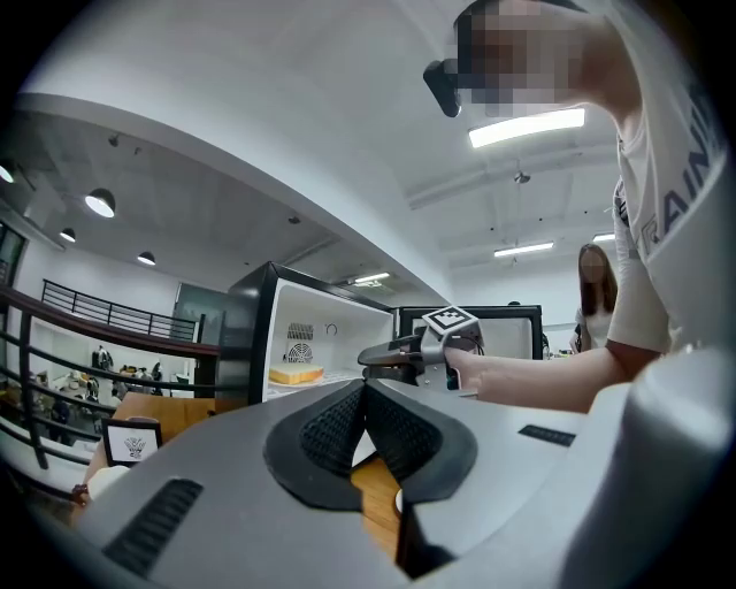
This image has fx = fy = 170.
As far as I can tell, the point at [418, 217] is 3.15 meters from the camera.
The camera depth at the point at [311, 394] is 0.08 meters.
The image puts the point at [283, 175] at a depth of 1.11 meters.
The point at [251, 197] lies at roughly 2.14 meters from the camera.
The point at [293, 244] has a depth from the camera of 3.48 meters.
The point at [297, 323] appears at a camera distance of 0.50 meters.
